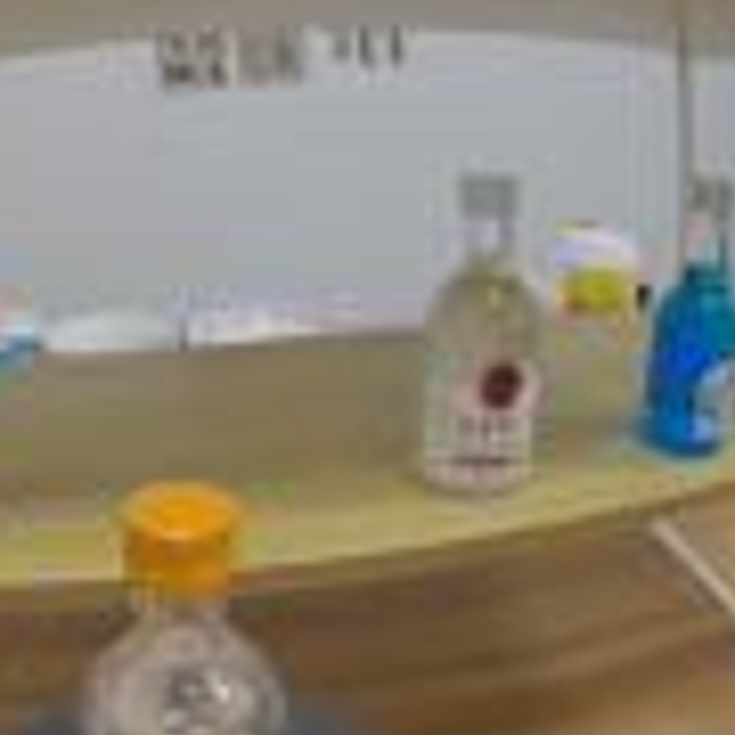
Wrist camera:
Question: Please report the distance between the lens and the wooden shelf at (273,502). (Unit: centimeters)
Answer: Roughly 22.6 cm from the viewpoint.

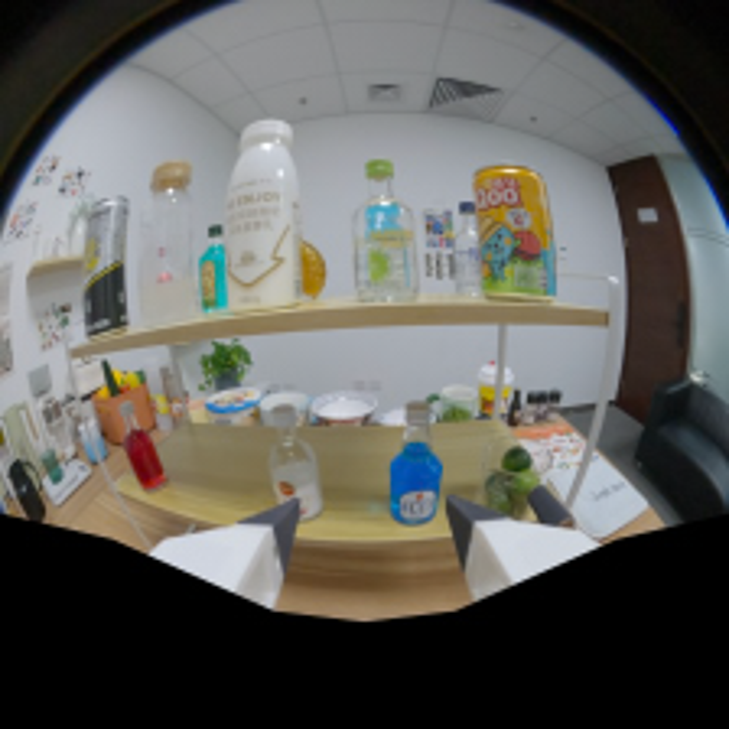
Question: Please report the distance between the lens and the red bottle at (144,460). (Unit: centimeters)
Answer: Roughly 21.5 cm from the viewpoint.

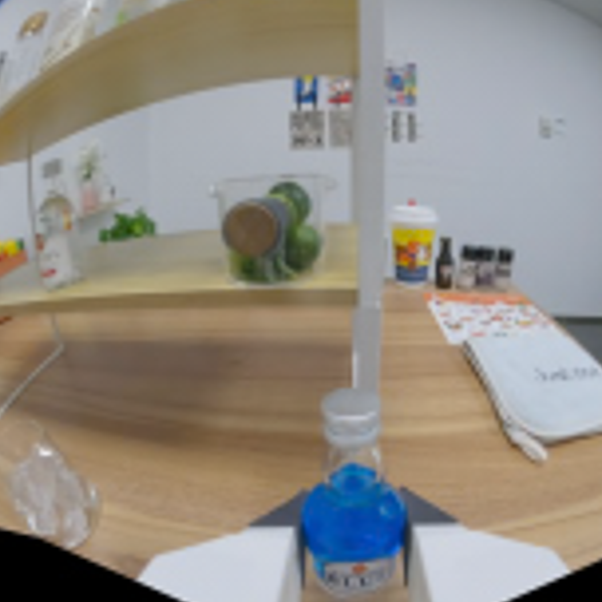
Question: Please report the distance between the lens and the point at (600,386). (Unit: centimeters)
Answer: Roughly 27.0 cm from the viewpoint.

